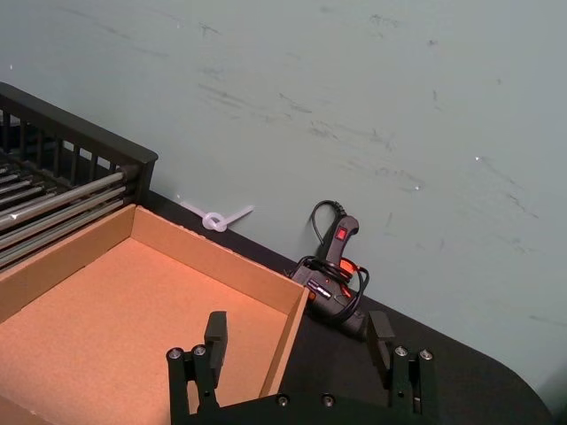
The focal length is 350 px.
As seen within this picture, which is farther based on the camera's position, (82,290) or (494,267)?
(494,267)

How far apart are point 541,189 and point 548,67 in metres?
0.110

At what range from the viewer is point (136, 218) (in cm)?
36.0

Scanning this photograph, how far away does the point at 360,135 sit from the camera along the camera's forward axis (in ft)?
1.197

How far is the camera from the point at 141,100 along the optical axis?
0.426 m

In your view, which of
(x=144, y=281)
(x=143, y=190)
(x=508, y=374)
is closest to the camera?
(x=144, y=281)

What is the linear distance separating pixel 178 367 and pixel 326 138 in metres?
0.288

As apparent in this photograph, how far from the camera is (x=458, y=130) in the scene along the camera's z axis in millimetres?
337

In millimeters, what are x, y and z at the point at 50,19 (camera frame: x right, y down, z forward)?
(-288, -243, 425)

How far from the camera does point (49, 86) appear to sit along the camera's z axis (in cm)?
46.1

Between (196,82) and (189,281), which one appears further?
(196,82)

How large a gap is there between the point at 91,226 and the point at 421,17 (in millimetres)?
350

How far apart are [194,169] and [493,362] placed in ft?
1.402

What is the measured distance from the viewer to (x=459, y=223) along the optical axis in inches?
14.44

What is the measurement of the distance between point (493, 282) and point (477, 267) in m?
0.025

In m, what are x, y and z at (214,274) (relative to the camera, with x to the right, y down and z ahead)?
(-0.073, 0.058, 0.360)

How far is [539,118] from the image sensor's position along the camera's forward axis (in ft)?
1.032

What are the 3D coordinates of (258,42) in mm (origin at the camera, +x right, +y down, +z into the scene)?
(-29, -183, 362)

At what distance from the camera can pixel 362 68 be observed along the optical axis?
0.342 meters

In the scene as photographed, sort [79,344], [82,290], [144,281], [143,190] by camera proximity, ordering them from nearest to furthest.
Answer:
[79,344], [82,290], [144,281], [143,190]

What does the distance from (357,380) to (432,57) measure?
1.004 feet

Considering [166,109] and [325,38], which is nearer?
[325,38]

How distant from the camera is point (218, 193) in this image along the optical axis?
44.0 centimetres
